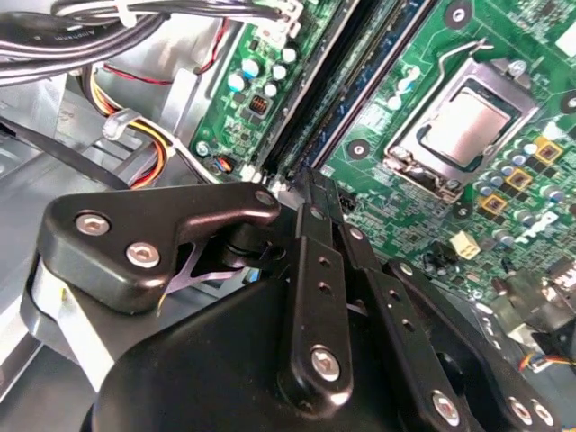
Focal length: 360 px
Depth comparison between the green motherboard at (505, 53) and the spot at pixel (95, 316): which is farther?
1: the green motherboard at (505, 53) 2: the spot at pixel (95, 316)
1
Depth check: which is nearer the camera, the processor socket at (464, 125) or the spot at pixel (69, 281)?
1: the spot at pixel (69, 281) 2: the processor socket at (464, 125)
1
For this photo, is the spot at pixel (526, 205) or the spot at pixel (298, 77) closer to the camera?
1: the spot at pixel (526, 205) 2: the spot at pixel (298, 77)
2
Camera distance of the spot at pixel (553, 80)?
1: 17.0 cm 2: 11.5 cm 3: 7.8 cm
1
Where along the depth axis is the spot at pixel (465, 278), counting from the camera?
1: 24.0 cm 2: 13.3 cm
1
